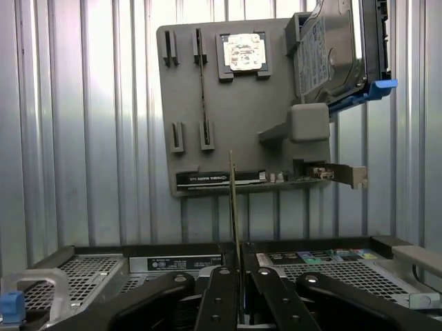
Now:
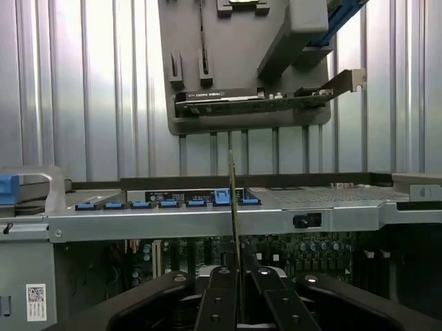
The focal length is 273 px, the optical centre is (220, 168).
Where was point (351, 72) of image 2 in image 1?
[351, 169]
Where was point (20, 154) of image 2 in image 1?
[23, 218]
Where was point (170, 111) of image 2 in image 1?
[172, 176]
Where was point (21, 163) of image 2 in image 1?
[24, 227]
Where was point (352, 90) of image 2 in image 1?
[353, 187]
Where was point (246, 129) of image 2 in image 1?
[247, 193]
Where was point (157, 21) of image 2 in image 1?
[158, 86]
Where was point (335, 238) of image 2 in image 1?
hidden
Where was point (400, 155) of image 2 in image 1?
[400, 216]
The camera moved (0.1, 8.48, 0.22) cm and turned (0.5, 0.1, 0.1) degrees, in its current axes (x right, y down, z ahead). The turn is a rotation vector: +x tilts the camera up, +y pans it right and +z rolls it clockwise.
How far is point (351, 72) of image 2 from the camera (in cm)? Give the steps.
In image 1: (351, 169)
Lens distortion: small
Corrected for the turn = (351, 169) rotated by (-0.5, -0.1, -0.1) degrees = (350, 171)
Parallax in y = 171 - 72 = 99 px
Pixels from centre = 171 - 168 = 3 px
Depth = (focal length * move down - pixels from centre * move ahead) / parallax = (273 * 8.48 - 3 * 0.22) / 99 = (2315.04 - 0.66) / 99 = 2314.38 / 99 = 23.4 cm
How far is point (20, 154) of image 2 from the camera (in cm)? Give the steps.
In image 1: (23, 218)
Lens distortion: small
Corrected for the turn = (23, 218) rotated by (-0.5, -0.1, -0.1) degrees = (22, 221)
Parallax in y = 221 - 154 = 67 px
Pixels from centre = 221 - 168 = 53 px
Depth = (focal length * move down - pixels from centre * move ahead) / parallax = (273 * 8.48 - 53 * 0.22) / 67 = (2315.04 - 11.66) / 67 = 2303.38 / 67 = 34.4 cm
